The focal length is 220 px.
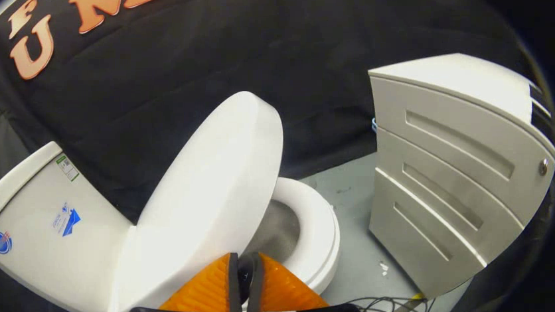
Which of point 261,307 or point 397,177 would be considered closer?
point 261,307

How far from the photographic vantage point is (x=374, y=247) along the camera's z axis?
0.594 m

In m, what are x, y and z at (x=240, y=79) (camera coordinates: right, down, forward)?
(-0.147, -0.378, 0.876)

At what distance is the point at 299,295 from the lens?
0.283ft

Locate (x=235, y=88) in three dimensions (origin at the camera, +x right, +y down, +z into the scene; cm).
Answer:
(-17.3, -33.7, 88.7)

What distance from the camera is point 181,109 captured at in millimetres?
855

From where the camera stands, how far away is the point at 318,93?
1.018 meters

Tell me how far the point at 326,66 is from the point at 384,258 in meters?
0.946

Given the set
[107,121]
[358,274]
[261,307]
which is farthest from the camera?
[107,121]

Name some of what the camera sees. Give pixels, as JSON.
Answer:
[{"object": "white seat ring", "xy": [320, 230]}, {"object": "grey drawer cabinet", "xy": [449, 173]}, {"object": "white ceramic tank", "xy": [41, 226]}, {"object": "raised white oval toilet lid", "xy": [210, 180]}]

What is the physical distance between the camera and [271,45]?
2.755 feet

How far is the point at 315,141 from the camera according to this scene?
1.142 m

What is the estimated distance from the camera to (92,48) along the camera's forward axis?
0.562 metres

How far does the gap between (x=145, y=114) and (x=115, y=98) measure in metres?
0.174

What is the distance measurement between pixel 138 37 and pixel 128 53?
9.0 cm

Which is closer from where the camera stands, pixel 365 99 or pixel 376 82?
pixel 376 82

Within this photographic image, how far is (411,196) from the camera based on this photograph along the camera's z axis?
0.376 meters

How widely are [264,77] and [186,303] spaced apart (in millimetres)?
957
